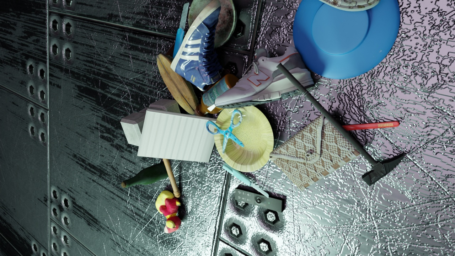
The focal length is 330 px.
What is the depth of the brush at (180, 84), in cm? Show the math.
Edges: (157, 56), (195, 113)
Actual size parallel to the image plane ~ 19.7 cm
Size in the image = sqrt((195 - 157)**2 + (113 - 56)**2) = 69 px
Distance = focal length * actual size / size in the image = 330 * 19.7 / 69 = 94.2 cm
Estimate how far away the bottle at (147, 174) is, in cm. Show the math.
Edges: (121, 186), (166, 169)
Actual size parallel to the image plane ~ 15.0 cm
Size in the image = sqrt((166 - 121)**2 + (186 - 169)**2) = 48 px
Distance = focal length * actual size / size in the image = 330 * 15.0 / 48 = 103.1 cm
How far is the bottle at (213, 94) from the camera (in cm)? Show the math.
Edges: (228, 73), (205, 114)
Actual size parallel to the image plane ~ 12.7 cm
Size in the image = sqrt((228 - 205)**2 + (114 - 73)**2) = 47 px
Distance = focal length * actual size / size in the image = 330 * 12.7 / 47 = 89.2 cm
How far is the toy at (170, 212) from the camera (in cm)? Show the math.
Edges: (163, 190), (177, 229)
Actual size parallel to the image plane ~ 13.8 cm
Size in the image = sqrt((177 - 163)**2 + (229 - 190)**2) = 41 px
Distance = focal length * actual size / size in the image = 330 * 13.8 / 41 = 111.1 cm
